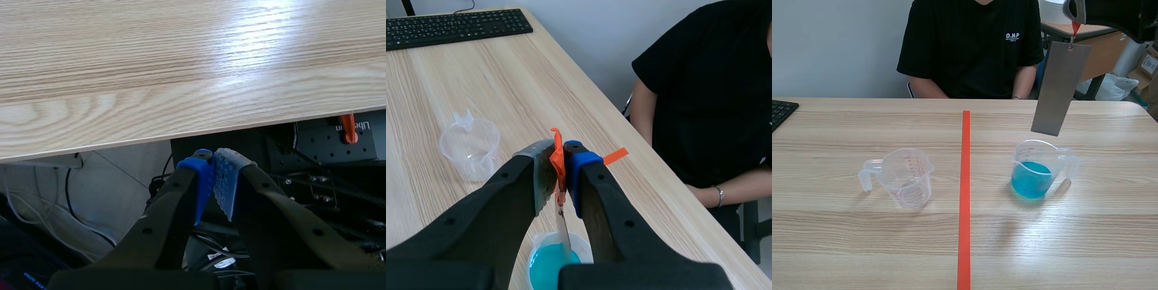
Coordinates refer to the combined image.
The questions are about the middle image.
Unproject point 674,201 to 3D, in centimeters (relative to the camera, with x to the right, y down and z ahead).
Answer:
(19.2, 12.1, 49.3)

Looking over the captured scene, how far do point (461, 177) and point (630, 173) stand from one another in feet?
1.10

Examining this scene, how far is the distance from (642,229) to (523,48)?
71.9cm

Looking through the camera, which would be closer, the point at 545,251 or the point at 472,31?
the point at 545,251

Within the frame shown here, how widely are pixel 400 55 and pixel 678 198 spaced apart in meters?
0.74

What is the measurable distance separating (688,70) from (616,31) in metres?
0.34

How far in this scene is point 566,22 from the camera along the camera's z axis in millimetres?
842

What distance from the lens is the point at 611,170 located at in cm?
50.8

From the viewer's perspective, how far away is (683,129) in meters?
0.67

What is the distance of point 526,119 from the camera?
1.774 ft

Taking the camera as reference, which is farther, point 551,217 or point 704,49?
point 704,49

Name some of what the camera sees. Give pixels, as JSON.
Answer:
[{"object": "orange tag", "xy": [556, 145]}]

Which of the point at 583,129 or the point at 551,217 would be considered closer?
the point at 551,217

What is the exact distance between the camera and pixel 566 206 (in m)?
0.44

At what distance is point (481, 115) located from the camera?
52.3 cm

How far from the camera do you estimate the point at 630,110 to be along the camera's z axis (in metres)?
0.77

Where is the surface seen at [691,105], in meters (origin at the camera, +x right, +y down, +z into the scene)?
(0.300, -0.104, 0.646)

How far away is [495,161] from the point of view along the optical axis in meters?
0.43
